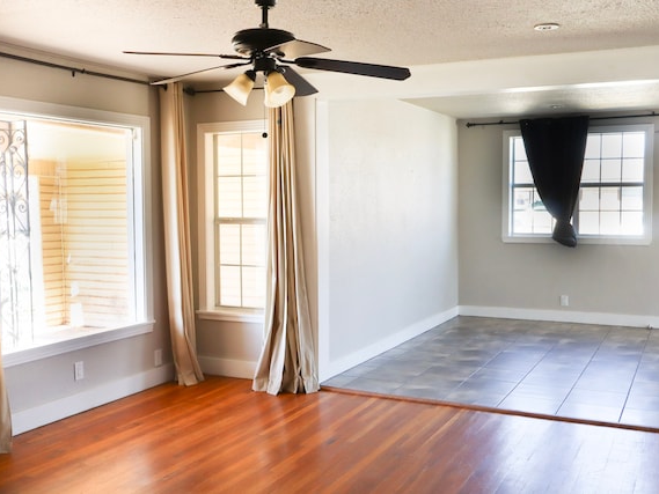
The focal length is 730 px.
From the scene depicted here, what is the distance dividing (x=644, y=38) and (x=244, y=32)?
100 inches

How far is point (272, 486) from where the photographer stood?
12.1 ft

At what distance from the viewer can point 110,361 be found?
5.30 m

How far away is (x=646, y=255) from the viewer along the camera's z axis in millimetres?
8132

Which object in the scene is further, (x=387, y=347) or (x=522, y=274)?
(x=522, y=274)

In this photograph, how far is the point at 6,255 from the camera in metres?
4.70

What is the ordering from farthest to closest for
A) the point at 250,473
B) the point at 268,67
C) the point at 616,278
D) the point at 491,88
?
the point at 616,278 > the point at 491,88 > the point at 250,473 > the point at 268,67

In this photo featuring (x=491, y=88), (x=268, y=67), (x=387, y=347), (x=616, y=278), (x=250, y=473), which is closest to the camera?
(x=268, y=67)

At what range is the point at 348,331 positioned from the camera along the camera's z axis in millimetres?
6194

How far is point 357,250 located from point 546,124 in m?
3.32

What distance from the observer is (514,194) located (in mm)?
8759

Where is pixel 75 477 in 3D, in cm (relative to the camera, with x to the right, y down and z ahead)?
(-134, 121, 386)

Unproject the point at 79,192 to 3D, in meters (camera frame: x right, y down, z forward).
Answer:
(-1.80, -0.39, 5.28)

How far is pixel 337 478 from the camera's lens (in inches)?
149

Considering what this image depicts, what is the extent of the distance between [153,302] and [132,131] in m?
1.33

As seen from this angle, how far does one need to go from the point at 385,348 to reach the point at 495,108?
9.50 ft

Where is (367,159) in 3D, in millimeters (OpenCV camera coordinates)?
(339, -779, 6441)

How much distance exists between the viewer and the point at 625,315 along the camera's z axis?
8.27 m

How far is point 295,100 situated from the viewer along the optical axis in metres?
5.48

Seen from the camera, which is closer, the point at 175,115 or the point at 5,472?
the point at 5,472

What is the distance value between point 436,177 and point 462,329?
5.63 ft

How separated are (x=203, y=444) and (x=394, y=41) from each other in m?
2.65

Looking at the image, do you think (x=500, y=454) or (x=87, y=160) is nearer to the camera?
(x=500, y=454)
